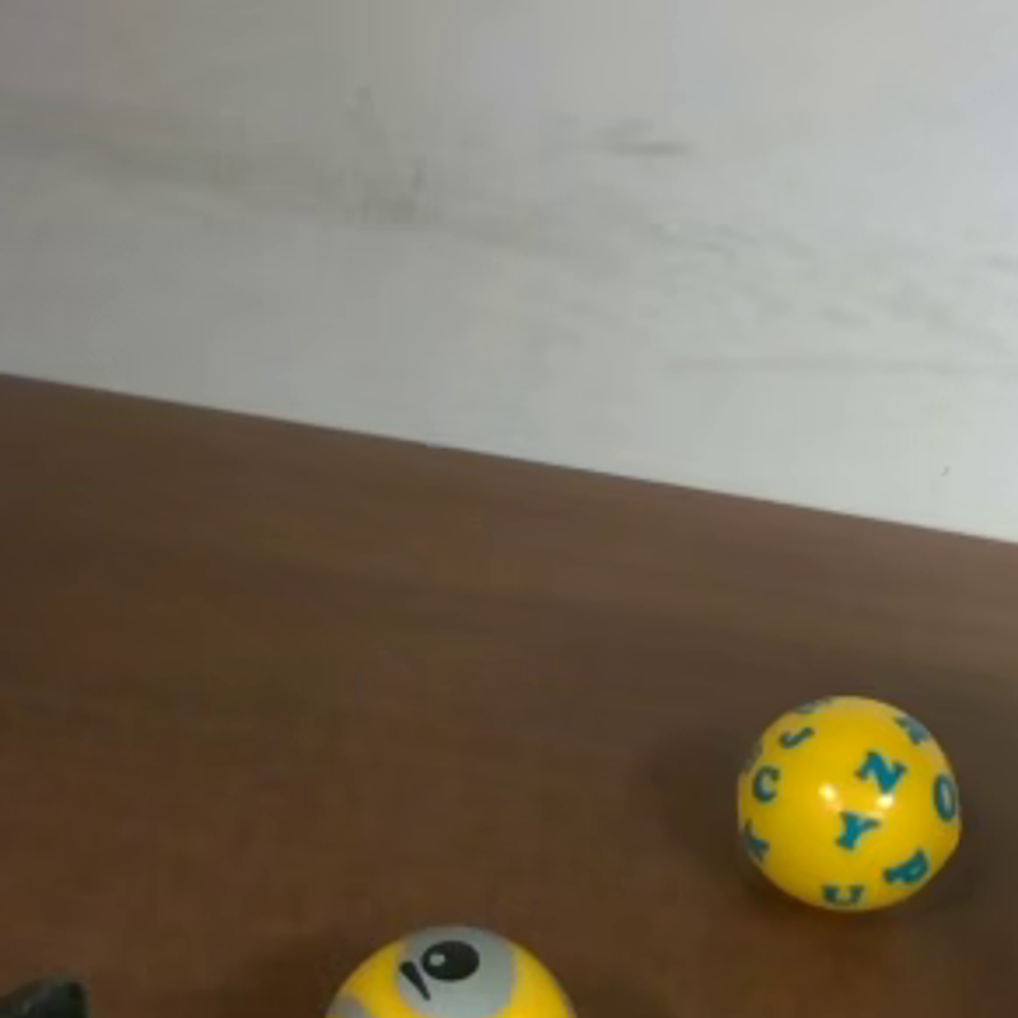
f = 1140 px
How wide does the yellow ball seen at (x=848, y=799) measure? Answer in mm. Return JSON.
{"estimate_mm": 63}
what is distance of the yellow ball seen at (x=848, y=799) to the camera
Answer in mm. Return JSON.
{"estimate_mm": 319}
